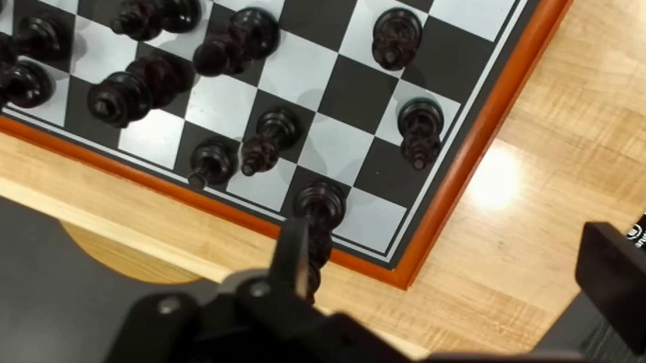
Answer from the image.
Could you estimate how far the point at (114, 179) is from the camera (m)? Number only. 0.385
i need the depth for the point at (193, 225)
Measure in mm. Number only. 391
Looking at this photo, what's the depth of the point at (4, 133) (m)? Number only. 0.372
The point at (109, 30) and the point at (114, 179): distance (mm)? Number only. 118
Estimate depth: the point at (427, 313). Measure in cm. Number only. 40.1
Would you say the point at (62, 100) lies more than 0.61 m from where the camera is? Nope.
